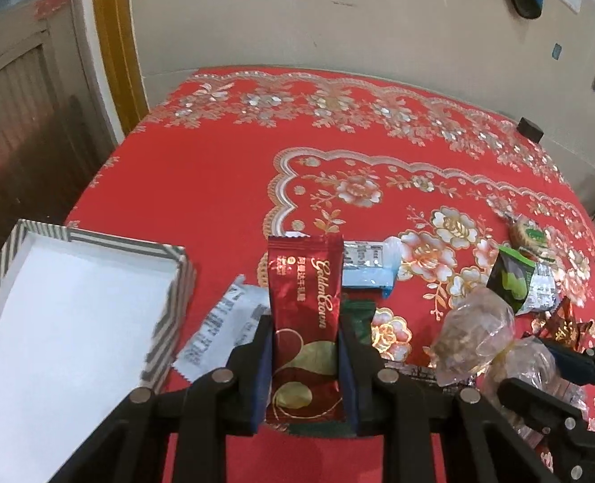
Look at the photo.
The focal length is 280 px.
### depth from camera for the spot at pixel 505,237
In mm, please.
251 mm

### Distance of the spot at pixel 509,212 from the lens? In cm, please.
27.8 cm

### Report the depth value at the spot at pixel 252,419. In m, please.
0.065 m

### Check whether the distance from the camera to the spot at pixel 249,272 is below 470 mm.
yes

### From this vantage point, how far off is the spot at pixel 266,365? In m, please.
0.092 m

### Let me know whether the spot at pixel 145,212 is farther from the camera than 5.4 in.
yes

